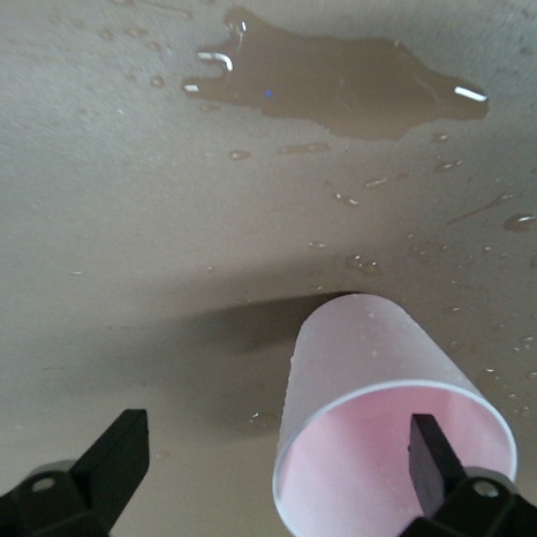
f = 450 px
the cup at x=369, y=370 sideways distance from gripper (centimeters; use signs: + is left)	-2.9
